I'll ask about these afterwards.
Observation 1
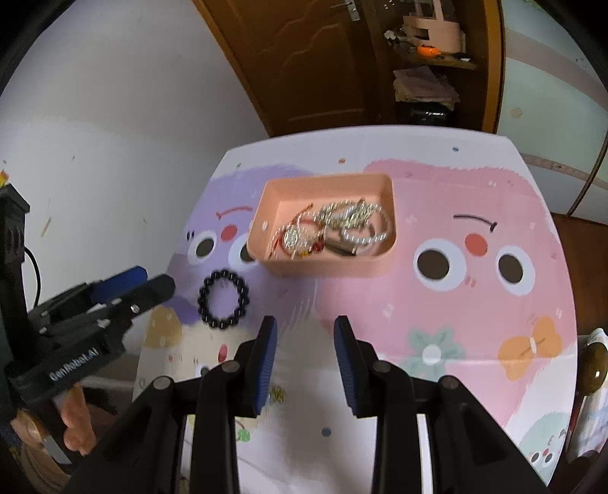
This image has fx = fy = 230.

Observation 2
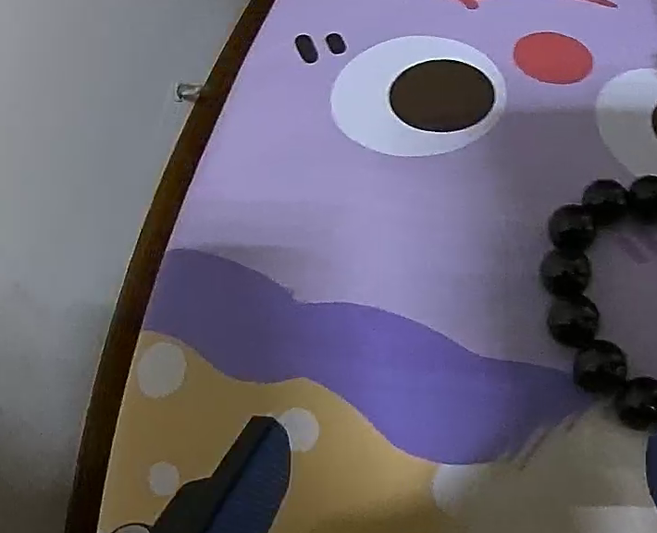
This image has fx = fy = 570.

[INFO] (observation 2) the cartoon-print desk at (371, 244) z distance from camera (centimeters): 17.8
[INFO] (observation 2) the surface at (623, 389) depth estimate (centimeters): 13.1
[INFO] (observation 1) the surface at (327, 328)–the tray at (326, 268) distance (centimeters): 6.8
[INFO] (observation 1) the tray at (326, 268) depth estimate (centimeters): 25.5
